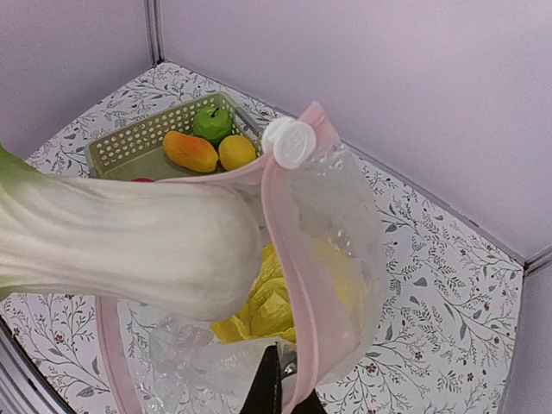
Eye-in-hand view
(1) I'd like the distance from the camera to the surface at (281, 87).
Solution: 64 cm, roughly.
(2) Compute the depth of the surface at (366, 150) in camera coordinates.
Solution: Approximately 64 cm.
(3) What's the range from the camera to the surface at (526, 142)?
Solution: Roughly 40 cm from the viewpoint.
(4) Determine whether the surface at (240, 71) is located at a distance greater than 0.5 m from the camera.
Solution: yes
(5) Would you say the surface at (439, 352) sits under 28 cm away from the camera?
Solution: no
